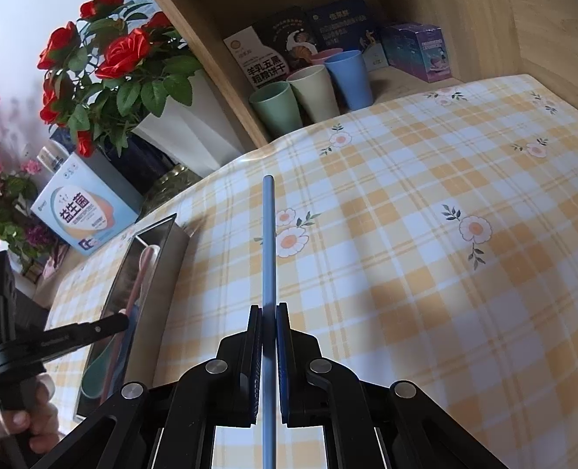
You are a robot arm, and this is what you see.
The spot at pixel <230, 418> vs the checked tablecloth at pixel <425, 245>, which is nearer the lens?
Should be the spot at pixel <230, 418>.
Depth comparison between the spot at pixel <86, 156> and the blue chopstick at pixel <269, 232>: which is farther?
The farther one is the spot at pixel <86, 156>.
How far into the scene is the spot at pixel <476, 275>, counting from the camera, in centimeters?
It's roughly 16.1 cm from the lens.
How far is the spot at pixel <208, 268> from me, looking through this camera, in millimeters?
295 mm or so.
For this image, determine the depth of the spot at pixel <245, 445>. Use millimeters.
The depth is 149 mm.
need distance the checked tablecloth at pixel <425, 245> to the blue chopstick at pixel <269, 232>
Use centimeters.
Around 12.9 cm.
